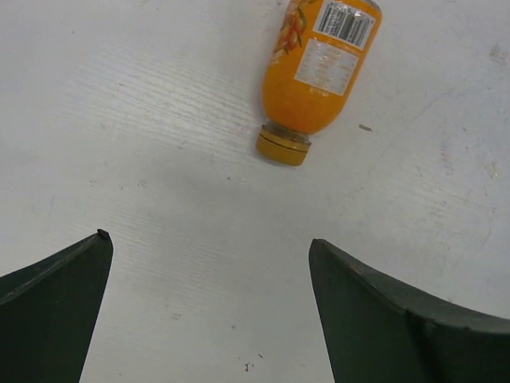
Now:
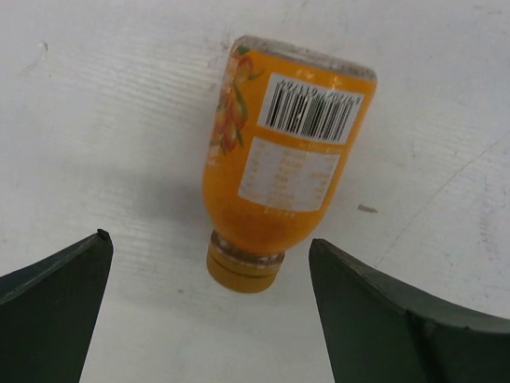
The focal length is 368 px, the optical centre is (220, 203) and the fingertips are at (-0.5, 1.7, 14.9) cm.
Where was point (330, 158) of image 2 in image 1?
[353, 57]
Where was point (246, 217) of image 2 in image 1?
[297, 96]
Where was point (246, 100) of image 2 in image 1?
[306, 16]
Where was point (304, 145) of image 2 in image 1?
[339, 44]
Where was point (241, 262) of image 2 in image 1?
[284, 138]
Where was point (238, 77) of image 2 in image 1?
[302, 3]
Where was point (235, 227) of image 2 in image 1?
[286, 106]
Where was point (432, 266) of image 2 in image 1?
[408, 176]
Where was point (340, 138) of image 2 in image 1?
[360, 45]
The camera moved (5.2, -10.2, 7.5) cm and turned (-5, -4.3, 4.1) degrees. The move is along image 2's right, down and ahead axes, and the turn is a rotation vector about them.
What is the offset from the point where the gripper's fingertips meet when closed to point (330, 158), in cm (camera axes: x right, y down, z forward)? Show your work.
Same point in image 1: (353, 57)
Lens distortion: small
Without the rotation = (353, 57) rotated by (5, 4.3, -4.1) degrees = (379, 2)
Shift in y = 2 - 158 = -156 px
Pixels from centre = 2 - 203 = -201 px
Depth = (focal length · move down - pixels from centre · move ahead) / shift = (368 · (-10.2) - (-201) · 7.5) / (-156) = (-3753.6 - (-1507.5)) / (-156) = -2246.1 / (-156) = 14.4 cm
Right of the camera = (x - centre x) · depth / focal length = (330 - 220) · 14.4 / 368 = 4.3 cm
Down from the camera = (y - centre y) · depth / focal length = (158 - 203) · 14.4 / 368 = -1.8 cm
Offset = (right, down, depth) - fingertips = (4.3, -1.8, 14.4) - (-0.5, 1.7, 14.9) = (4.8, -3.5, -0.5) cm
Would closing now pinch that exact spot? no
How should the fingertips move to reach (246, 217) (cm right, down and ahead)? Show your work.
Same point in image 1: (297, 96)
Lens distortion: small
Without the rotation = (297, 96) rotated by (5, 4.3, -4.1) degrees = (320, 51)
Shift in y = 51 - 217 = -166 px
Pixels from centre = 51 - 203 = -152 px
Depth = (focal length · move down - pixels from centre · move ahead) / shift = (368 · (-10.2) - (-152) · 7.5) / (-166) = (-3753.6 - (-1140)) / (-166) = -2613.6 / (-166) = 15.7 cm
Right of the camera = (x - centre x) · depth / focal length = (246 - 220) · 15.7 / 368 = 1.1 cm
Down from the camera = (y - centre y) · depth / focal length = (217 - 203) · 15.7 / 368 = 0.6 cm
Offset = (right, down, depth) - fingertips = (1.1, 0.6, 15.7) - (-0.5, 1.7, 14.9) = (1.6, -1.1, 0.8) cm
Would closing now pinch that exact spot? maybe
